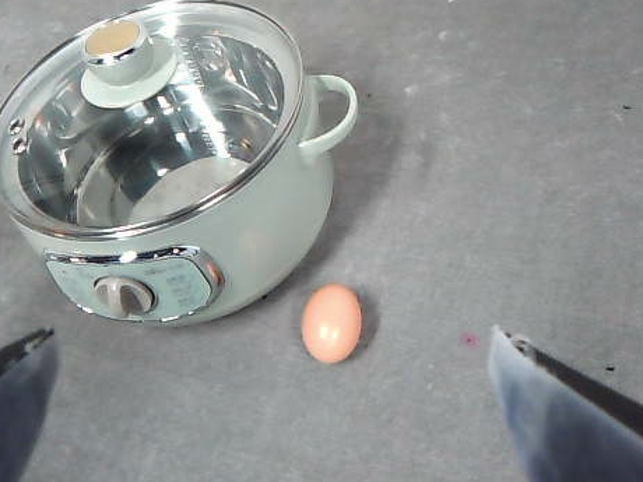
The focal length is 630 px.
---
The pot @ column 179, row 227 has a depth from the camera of 38.7 cm.
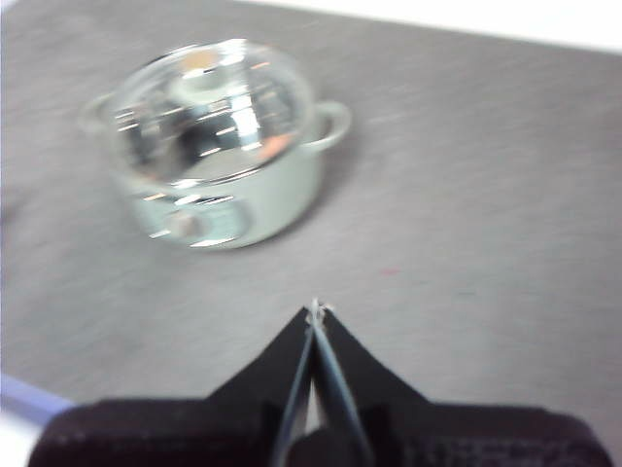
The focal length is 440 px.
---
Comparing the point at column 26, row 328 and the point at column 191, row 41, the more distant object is the point at column 191, row 41.
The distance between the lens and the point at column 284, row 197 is 49.7 cm.
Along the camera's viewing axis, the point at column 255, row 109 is 58.5 cm out.
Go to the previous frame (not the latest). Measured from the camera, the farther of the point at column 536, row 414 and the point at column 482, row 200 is the point at column 482, row 200.
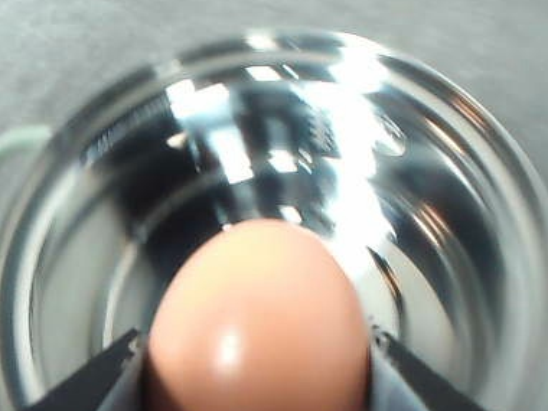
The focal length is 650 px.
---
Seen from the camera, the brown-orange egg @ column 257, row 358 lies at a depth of 10.4 cm.
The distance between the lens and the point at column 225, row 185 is 35.6 cm.
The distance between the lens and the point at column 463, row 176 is 28.3 cm.
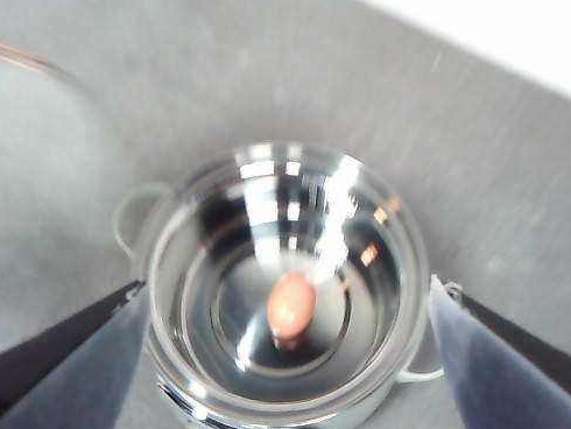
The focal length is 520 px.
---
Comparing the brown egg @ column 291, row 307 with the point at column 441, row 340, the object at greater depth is the brown egg @ column 291, row 307.
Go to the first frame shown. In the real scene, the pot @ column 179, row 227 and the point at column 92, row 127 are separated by 18.8 cm, point to point.
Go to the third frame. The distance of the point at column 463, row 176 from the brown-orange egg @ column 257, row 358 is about 20.1 cm.
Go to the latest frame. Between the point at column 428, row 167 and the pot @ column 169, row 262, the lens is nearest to the pot @ column 169, row 262.
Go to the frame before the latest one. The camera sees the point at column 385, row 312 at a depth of 34.7 cm.
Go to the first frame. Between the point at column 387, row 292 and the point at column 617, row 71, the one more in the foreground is the point at column 387, row 292.
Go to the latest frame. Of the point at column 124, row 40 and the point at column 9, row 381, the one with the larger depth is the point at column 124, row 40.
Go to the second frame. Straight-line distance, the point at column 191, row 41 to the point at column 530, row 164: 61.8 cm.
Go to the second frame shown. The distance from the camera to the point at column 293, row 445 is 9.2 cm.
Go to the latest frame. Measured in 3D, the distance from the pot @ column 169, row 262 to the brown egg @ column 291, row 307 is 11.5 cm.
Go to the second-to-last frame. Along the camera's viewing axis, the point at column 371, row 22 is 48.6 cm out.
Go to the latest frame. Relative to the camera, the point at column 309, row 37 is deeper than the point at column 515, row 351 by 62.8 cm.
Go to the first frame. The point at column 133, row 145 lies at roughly 54.8 cm from the camera.
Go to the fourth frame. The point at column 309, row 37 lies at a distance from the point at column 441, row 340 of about 65.8 cm.
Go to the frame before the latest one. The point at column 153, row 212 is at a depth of 34.9 cm.
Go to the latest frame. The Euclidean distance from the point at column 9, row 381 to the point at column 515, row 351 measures 8.4 cm.
